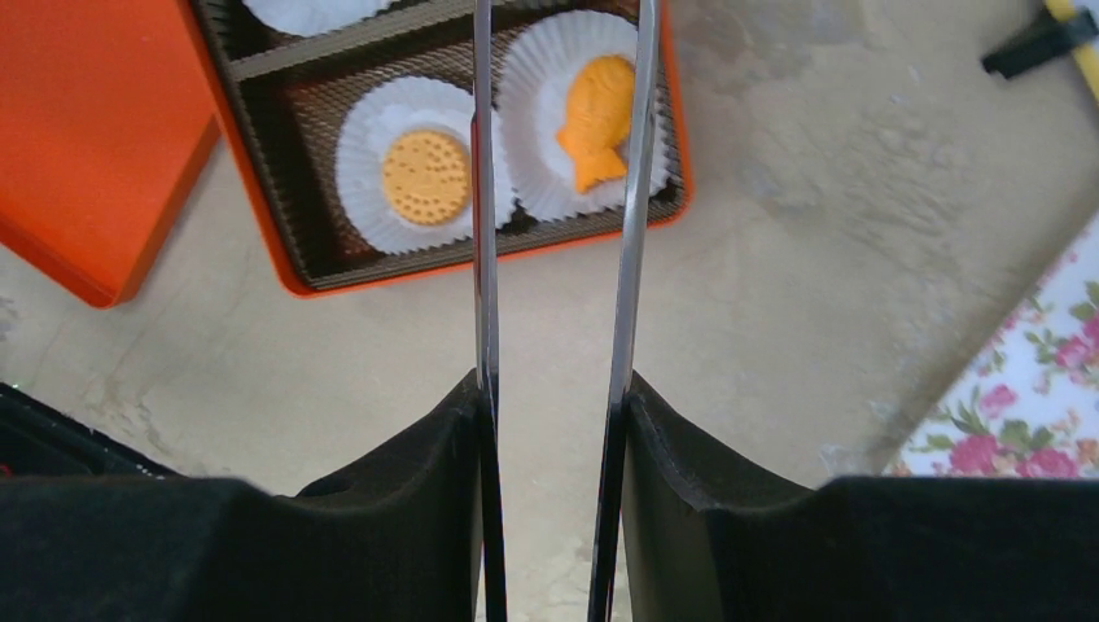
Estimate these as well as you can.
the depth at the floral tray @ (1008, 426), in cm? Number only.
30
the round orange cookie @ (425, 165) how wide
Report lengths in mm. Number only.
45
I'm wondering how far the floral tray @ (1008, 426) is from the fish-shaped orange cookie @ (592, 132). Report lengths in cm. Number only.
27
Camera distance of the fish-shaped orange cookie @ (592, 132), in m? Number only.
0.27
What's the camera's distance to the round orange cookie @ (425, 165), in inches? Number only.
11
